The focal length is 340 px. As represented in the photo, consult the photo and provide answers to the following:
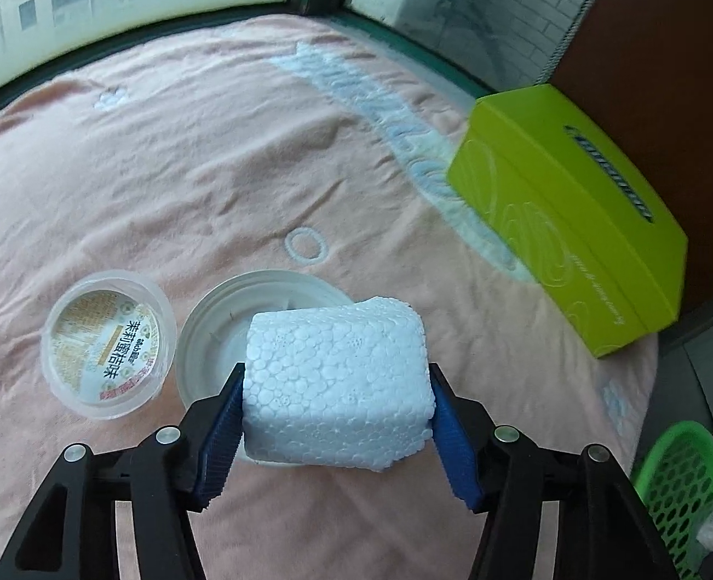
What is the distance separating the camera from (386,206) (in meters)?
0.239

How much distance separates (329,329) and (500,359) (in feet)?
0.447

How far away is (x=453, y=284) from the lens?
21.9 cm

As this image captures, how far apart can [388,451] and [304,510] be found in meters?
0.068

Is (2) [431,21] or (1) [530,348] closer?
(1) [530,348]

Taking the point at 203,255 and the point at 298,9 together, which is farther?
the point at 298,9

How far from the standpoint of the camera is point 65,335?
0.354 ft

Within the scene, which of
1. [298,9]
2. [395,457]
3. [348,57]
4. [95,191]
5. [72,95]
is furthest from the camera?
[298,9]

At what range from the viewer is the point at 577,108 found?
0.243 metres

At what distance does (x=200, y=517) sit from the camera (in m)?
0.116

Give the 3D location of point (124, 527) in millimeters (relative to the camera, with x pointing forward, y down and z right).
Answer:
(100, 113, -106)

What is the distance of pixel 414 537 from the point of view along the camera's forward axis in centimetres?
13.5

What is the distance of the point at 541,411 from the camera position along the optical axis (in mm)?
188

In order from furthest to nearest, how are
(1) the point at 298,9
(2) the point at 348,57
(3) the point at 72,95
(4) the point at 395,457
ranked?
1. (1) the point at 298,9
2. (2) the point at 348,57
3. (3) the point at 72,95
4. (4) the point at 395,457

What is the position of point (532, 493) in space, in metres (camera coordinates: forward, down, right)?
(0.055, 0.043, 0.038)

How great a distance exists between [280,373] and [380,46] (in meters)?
0.531

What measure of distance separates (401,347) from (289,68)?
13.96 inches

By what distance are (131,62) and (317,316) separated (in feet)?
1.362

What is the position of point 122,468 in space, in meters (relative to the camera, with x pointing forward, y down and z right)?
(0.061, 0.046, -0.058)

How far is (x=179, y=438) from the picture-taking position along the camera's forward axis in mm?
71

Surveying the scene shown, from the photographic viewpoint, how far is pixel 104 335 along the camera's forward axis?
0.119 metres

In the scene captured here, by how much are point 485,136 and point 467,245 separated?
8.4 centimetres

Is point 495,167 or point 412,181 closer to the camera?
point 495,167
